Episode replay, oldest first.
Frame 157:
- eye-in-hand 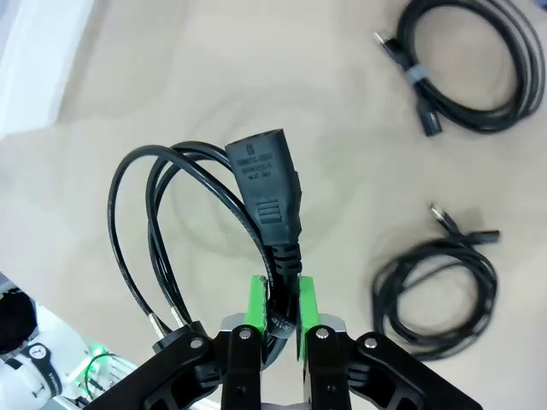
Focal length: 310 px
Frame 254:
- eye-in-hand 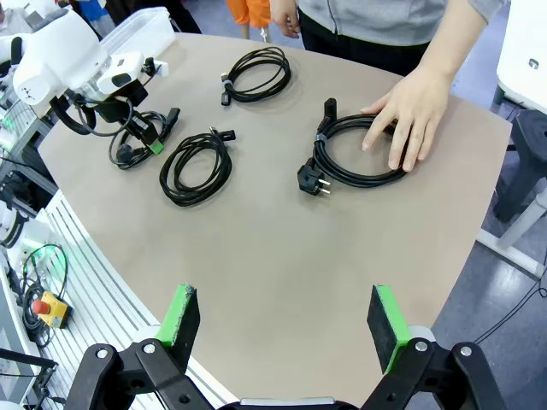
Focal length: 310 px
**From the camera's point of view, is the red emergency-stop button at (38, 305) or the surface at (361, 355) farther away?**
The red emergency-stop button at (38, 305).

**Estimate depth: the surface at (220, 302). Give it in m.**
0.426 meters.

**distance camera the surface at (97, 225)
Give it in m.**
0.572 meters.

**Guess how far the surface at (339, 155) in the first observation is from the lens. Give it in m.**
0.268 meters.

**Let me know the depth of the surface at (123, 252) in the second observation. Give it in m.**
0.518 meters.

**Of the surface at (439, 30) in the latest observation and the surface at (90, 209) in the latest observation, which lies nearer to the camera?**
The surface at (439, 30) in the latest observation.

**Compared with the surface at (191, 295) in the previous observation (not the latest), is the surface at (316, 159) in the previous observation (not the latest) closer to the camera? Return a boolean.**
True

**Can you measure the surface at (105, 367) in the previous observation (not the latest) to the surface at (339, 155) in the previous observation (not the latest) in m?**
0.676 meters.

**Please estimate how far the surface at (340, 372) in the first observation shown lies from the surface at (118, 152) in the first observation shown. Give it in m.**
0.313 meters.

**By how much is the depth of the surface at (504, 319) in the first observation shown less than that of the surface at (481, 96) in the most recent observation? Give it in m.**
1.197 meters.

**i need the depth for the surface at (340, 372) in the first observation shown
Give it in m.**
0.082 meters.

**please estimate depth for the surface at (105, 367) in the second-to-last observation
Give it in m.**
0.570 meters.

